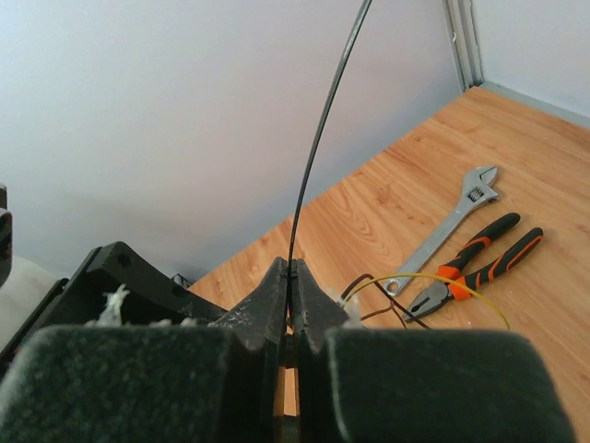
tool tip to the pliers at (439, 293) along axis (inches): 5
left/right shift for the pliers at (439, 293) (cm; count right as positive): +19
